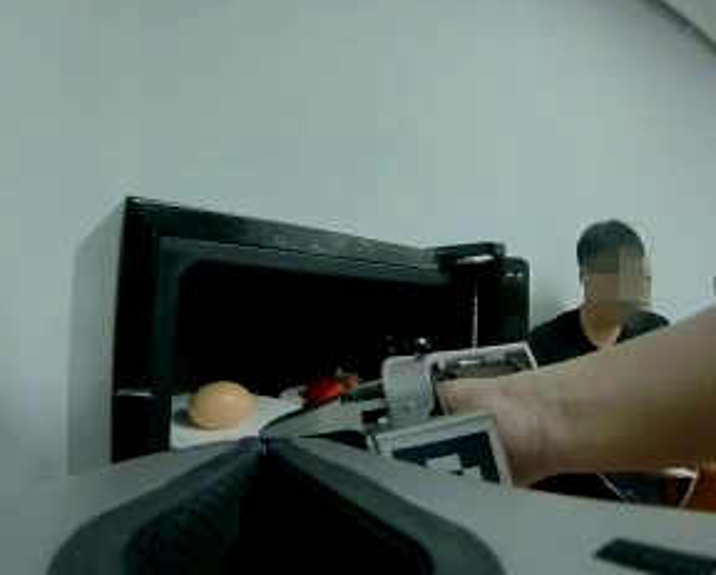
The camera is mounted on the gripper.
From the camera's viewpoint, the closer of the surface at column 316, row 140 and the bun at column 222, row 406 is the bun at column 222, row 406.
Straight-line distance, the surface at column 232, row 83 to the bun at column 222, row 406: 958 millimetres.
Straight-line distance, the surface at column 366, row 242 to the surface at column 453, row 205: 940 millimetres.
